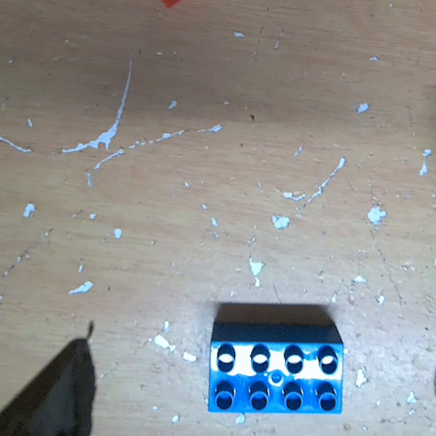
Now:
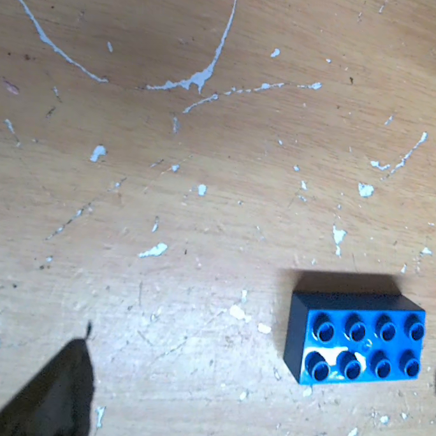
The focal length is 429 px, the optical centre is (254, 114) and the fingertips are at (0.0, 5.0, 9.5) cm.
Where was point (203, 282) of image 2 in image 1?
[127, 314]
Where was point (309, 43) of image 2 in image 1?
[204, 89]
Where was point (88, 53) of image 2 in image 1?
[13, 130]
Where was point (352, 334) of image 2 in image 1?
[256, 366]
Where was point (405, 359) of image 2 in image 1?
[320, 393]
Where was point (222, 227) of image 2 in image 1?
[139, 265]
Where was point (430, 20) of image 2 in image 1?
[335, 44]
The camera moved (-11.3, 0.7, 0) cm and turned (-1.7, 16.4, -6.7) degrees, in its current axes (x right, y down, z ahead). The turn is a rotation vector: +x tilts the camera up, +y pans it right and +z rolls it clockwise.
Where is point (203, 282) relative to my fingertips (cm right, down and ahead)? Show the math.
Match in image 1: (127, 314)
Lens distortion: small
Without the rotation = (127, 314) rotated by (1.7, -16.4, 6.7) degrees = (-47, 301)
Disparity in x = -47 − 203 = -250 px
Pixels from centre = -47 − 254 = -301 px
Depth = (focal length × move right − pixels from centre × move ahead) / disparity = (429 × (-11.3) − (-301) × 0) / (-250) = (-4847.7 − 0) / (-250) = -4847.7 / (-250) = 19.4 cm
Right of the camera ≈ -2.4 cm
Down from the camera ≈ 7.1 cm
From the fingertips = (right, down, depth) − fingertips = (-2.4, 7.1, 19.4) − (0.0, 5.0, 9.5) = (-2.4, 2.1, 9.9) cm
Between the fingers? no
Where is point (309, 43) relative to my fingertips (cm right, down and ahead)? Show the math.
Match in image 1: (204, 89)
Lens distortion: small
Without the rotation = (204, 89) rotated by (1.7, -16.4, 6.7) degrees = (76, 60)
Disparity in x = 76 − 309 = -233 px
Pixels from centre = 76 − 254 = -178 px
Depth = (focal length × move right − pixels from centre × move ahead) / disparity = (429 × (-11.3) − (-178) × 0) / (-233) = (-4847.7 − 0) / (-233) = -4847.7 / (-233) = 20.8 cm
Right of the camera ≈ 2.6 cm
Down from the camera ≈ -3.2 cm
From the fingertips = (right, down, depth) − fingertips = (2.6, -3.2, 20.8) − (0.0, 5.0, 9.5) = (2.6, -8.2, 11.3) cm
Between the fingers? no
